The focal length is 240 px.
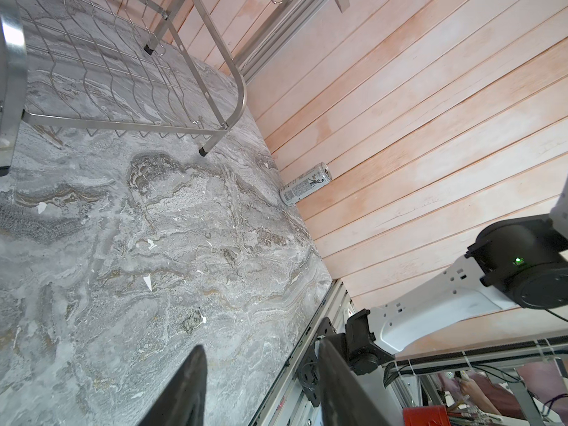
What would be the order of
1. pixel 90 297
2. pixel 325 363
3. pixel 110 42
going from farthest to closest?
pixel 110 42 → pixel 90 297 → pixel 325 363

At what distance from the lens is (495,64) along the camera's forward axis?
0.62 meters

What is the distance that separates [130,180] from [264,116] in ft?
1.99

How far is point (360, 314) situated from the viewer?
48.1 centimetres

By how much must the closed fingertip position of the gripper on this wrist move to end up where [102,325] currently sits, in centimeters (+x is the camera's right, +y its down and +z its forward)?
(-17.8, 5.5, 13.5)

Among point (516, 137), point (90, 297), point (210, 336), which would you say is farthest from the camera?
point (516, 137)

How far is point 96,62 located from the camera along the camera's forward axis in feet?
1.19

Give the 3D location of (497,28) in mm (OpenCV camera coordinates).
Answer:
(488, -396, 613)

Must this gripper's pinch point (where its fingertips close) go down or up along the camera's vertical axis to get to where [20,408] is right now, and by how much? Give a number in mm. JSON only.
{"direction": "down", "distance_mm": 88}

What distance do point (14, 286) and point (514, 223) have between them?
0.57m

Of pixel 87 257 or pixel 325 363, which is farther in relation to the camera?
pixel 87 257

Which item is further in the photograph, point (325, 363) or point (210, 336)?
point (210, 336)

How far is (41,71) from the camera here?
0.28 m

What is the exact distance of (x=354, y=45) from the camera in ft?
2.36

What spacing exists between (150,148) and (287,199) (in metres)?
0.40

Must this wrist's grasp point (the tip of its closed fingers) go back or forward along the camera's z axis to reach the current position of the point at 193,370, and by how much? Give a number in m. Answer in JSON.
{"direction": "back", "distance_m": 0.018}

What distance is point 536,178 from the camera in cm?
62.4

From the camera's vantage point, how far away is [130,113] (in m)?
0.37

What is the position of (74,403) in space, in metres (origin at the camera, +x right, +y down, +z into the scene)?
(-0.183, 0.155, 0.187)

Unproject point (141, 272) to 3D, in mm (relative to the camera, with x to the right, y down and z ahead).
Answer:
(-179, 71, 283)

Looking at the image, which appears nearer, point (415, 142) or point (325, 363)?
point (325, 363)

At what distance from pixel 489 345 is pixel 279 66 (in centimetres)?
97.2

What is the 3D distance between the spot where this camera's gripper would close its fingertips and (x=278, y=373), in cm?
36.9

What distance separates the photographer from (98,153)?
0.30m

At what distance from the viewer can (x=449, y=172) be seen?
0.68 metres

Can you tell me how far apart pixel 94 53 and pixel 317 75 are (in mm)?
592

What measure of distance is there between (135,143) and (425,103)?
0.71 meters
